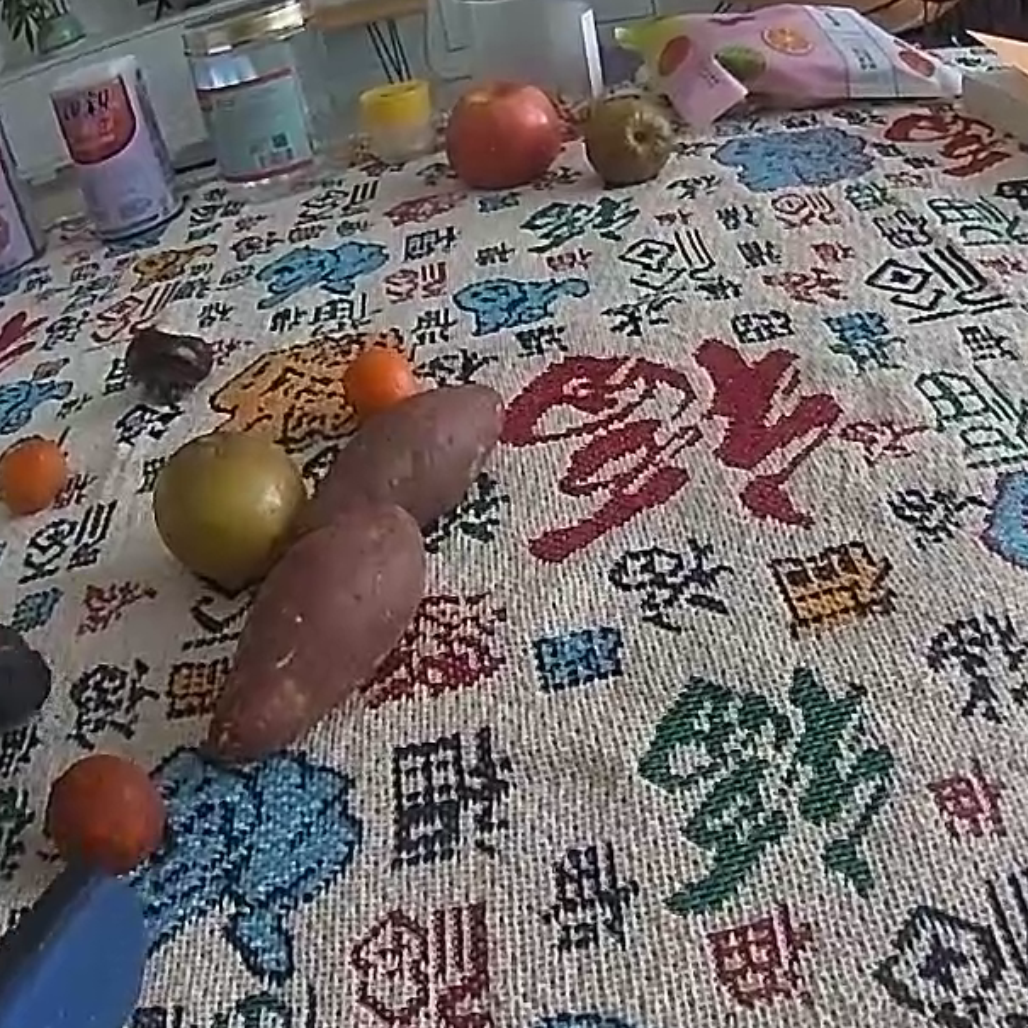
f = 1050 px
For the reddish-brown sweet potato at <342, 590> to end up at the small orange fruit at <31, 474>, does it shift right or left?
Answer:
Left.
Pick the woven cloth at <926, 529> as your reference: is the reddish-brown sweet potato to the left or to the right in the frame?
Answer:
Left.
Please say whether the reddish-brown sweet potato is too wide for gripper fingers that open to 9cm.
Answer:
No.
